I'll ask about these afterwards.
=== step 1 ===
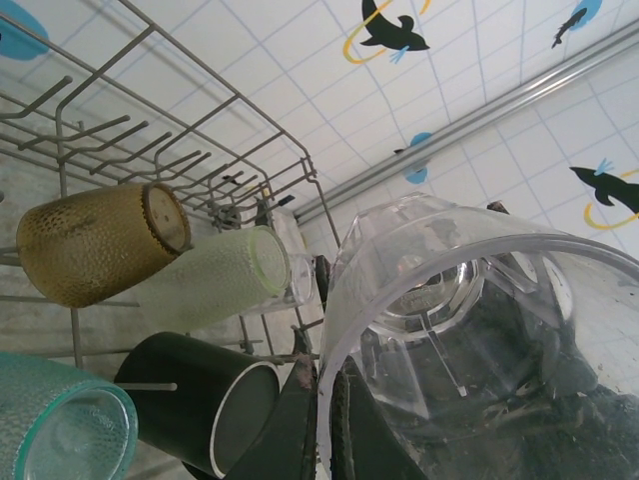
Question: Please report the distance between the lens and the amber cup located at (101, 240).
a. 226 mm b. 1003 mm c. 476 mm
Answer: a. 226 mm

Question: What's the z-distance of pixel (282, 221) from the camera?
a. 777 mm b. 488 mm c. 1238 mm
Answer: a. 777 mm

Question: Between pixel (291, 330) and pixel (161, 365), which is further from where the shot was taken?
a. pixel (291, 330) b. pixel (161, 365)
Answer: a. pixel (291, 330)

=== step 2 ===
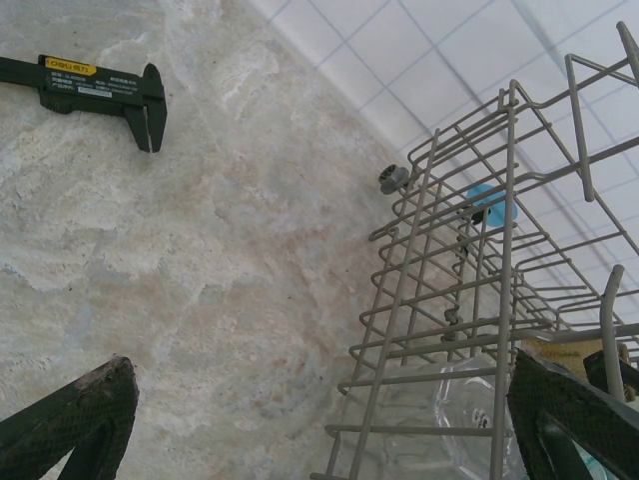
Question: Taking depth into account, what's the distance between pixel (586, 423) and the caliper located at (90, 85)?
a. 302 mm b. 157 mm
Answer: a. 302 mm

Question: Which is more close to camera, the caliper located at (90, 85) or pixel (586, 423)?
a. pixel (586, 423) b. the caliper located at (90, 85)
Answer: a. pixel (586, 423)

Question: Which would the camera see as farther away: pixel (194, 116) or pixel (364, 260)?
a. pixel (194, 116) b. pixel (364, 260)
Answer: b. pixel (364, 260)

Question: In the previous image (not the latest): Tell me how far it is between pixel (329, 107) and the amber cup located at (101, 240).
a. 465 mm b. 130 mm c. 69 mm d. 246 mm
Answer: a. 465 mm

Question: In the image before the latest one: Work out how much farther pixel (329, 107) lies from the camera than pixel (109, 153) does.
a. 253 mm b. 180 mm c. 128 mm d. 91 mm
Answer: b. 180 mm

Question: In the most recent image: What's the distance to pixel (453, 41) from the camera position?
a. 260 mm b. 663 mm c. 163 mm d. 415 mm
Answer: d. 415 mm

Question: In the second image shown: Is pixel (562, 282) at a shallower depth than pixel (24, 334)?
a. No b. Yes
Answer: a. No

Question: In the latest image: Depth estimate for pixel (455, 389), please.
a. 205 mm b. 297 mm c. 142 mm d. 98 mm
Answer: a. 205 mm

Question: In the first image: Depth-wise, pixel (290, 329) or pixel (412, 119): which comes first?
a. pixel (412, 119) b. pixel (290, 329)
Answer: b. pixel (290, 329)

